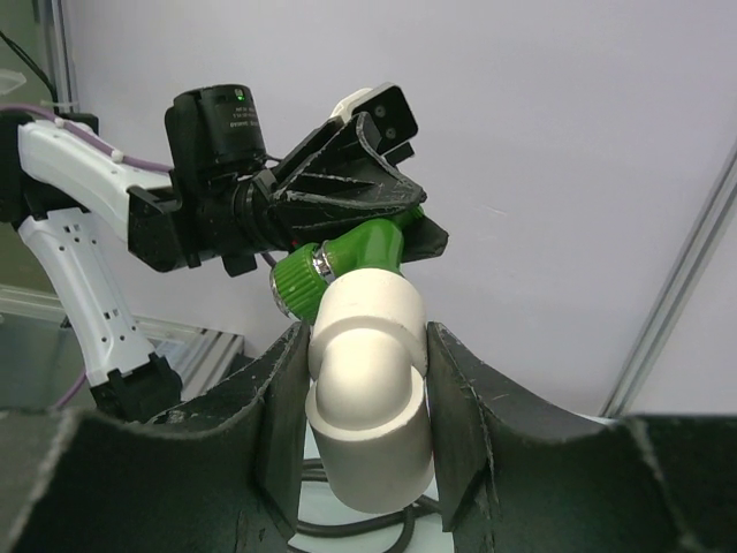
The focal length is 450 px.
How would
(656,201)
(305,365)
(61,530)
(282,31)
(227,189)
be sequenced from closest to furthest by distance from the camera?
1. (61,530)
2. (305,365)
3. (227,189)
4. (282,31)
5. (656,201)

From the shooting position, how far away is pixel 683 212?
0.70m

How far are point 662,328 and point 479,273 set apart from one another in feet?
1.08

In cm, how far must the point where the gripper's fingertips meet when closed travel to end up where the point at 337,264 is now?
6.9

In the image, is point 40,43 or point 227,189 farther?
point 40,43

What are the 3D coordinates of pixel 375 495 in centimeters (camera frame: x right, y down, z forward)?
(0.1, 6.1, 12.7)

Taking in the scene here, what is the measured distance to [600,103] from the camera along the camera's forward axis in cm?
64.6

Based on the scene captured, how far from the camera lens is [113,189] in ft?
1.27

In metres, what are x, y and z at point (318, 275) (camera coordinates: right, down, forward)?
(-0.026, -0.002, 0.215)

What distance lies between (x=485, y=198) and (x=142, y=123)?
55.0 cm

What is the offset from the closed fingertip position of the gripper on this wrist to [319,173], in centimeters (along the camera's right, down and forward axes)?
(-3.0, -7.7, 10.9)

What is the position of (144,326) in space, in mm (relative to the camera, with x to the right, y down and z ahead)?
(-420, 87, 821)

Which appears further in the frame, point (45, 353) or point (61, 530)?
point (45, 353)

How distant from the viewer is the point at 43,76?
642 mm

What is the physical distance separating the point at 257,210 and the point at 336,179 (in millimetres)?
80

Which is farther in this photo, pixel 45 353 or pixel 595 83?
pixel 45 353

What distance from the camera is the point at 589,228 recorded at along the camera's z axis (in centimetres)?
72.4

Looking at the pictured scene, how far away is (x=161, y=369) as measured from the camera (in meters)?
0.52

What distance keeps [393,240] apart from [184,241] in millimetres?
207

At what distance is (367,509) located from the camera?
0.430 feet

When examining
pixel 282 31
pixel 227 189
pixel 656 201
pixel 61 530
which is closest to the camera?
pixel 61 530

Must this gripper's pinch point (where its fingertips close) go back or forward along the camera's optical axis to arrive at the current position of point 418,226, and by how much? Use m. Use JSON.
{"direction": "forward", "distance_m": 0.076}

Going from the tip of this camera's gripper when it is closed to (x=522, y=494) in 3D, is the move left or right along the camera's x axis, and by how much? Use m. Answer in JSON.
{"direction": "right", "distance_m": 0.020}

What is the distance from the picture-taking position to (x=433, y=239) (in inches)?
8.68

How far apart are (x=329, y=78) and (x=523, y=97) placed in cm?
28.2

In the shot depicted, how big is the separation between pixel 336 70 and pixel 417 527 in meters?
0.62

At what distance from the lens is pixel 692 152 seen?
66.5 centimetres
